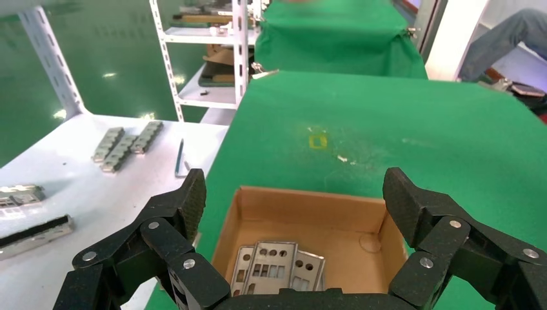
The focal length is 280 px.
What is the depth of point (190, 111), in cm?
219.0
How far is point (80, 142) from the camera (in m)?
0.66
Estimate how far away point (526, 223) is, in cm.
37.6
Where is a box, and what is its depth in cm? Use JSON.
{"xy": [340, 226], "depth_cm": 34.2}
